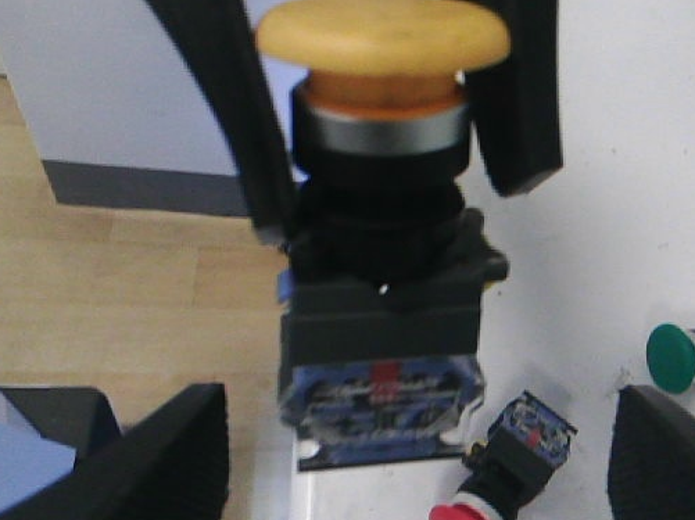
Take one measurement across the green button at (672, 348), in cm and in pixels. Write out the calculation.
Actual size ≈ 3.6 cm
Edge pixels: (672, 325), (672, 391)
Size in pixels = 391 − 325 = 66 px
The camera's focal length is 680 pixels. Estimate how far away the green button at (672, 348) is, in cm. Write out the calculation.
Distance = focal length × actual size ÷ size in pixels = 680 × 3.6 ÷ 66 = 37.1 cm
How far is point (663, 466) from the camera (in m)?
0.097
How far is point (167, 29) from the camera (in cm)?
9.7
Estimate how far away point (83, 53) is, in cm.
92.1
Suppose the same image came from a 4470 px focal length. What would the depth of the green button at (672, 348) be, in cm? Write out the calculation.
Distance = focal length × actual size ÷ size in pixels = 4470 × 3.6 ÷ 66 = 243.8 cm
